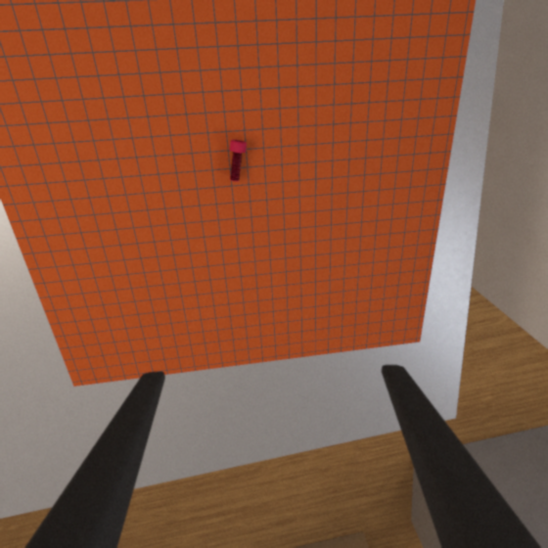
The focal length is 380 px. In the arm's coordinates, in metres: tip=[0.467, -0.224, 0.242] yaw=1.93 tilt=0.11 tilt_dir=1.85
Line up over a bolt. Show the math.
Bolt: at (237, 158)
Spot straight below the gripper: (235, 175)
Offset right in the picture ≈ 0.003 m
Offset up in the picture ≈ 0.017 m
Picture right, in the arm's axes = (cos(yaw), sin(yaw)) = (cos(1.93), sin(1.93)) = (-0.352, 0.936)
Picture up, in the arm's axes = (-sin(yaw), cos(yaw)) = (-0.936, -0.352)
Move = offset right · picture right + offset up · picture up = 0.003 · (-0.352, 0.936) + 0.017 · (-0.936, -0.352) = (-0.017, -0.003) m
Target = tip + move = (0.467, -0.224) + (-0.017, -0.003) = (0.450, -0.227) m
Length of the move = √((-0.017)² + (-0.003)²) = 0.017 m
Lined up already (within 0.02 m)? 0.017 < 0.02, so yes
